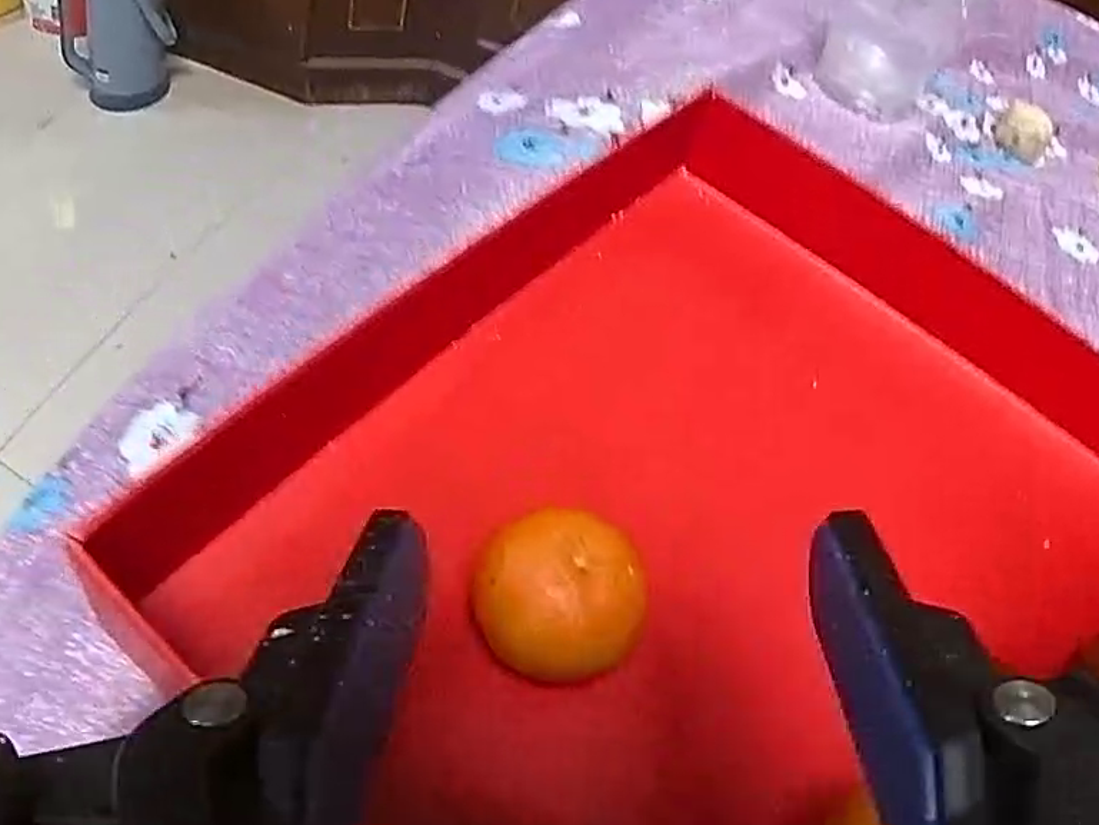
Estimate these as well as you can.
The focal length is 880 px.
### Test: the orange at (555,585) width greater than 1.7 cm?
yes

